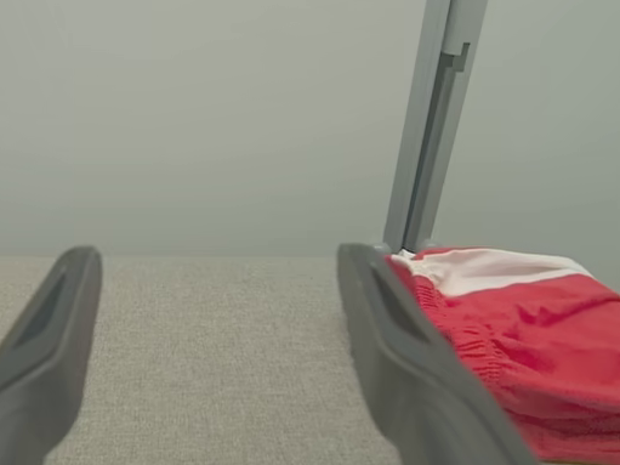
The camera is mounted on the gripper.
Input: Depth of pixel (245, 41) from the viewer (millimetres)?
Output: Close to 660 millimetres.
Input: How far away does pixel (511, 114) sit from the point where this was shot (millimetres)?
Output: 786 millimetres or so.
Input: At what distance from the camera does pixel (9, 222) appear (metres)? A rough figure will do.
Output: About 0.67 metres.
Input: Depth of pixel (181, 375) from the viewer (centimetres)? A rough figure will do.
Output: Its depth is about 31 centimetres.
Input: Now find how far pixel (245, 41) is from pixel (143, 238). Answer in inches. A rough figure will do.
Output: I'd say 11 inches.
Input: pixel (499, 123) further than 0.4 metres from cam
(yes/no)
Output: yes
